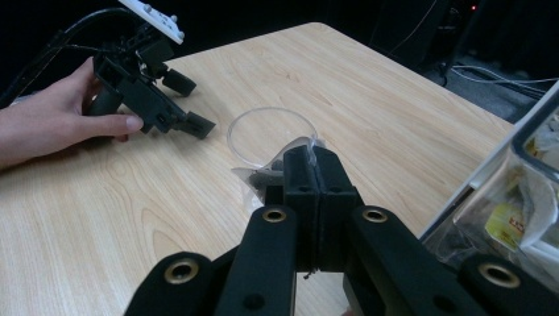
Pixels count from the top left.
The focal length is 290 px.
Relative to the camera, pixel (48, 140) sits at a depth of 26.8 cm.
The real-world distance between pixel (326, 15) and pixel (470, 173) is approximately 129.0 cm.
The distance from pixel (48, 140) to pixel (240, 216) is 19.5 cm.
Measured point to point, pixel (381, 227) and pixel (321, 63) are 46.4 cm apart.
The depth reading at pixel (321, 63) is 49.4 cm.
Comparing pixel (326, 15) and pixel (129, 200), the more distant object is pixel (326, 15).
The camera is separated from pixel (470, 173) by 34.2 cm.
